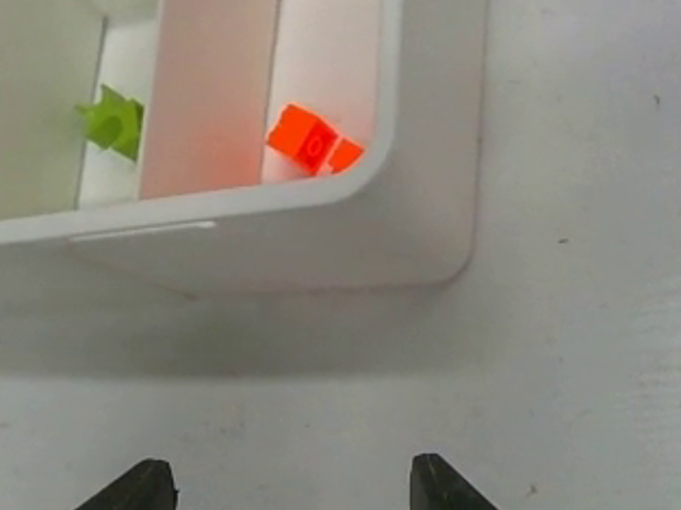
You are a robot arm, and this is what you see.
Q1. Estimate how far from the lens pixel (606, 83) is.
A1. Around 26 cm.

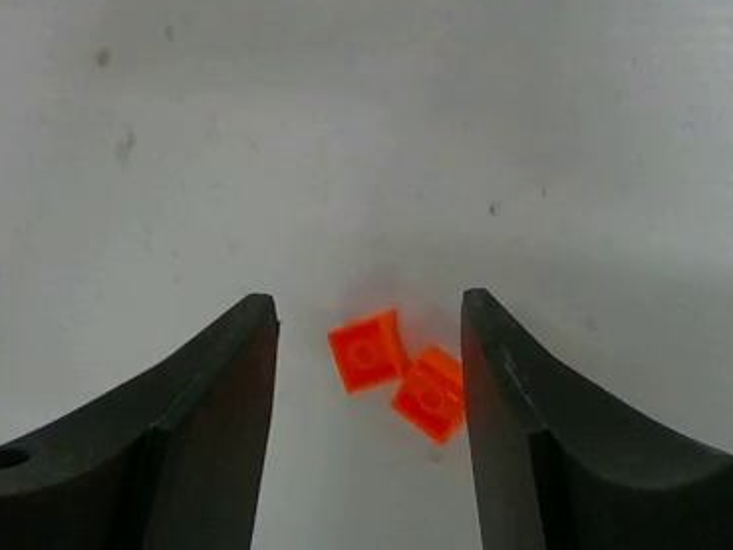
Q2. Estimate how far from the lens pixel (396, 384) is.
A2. Around 20 cm.

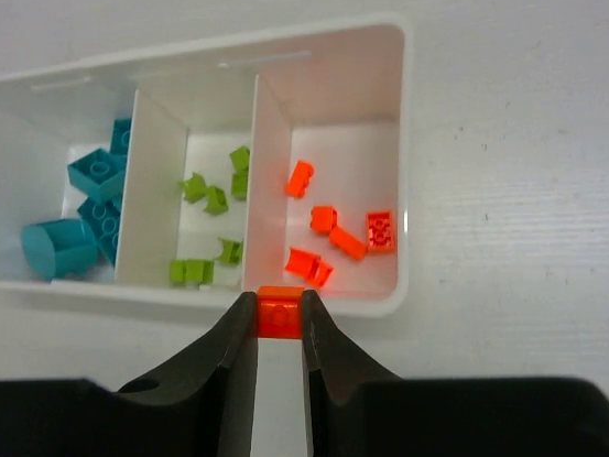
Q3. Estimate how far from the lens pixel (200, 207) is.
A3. Around 32 cm.

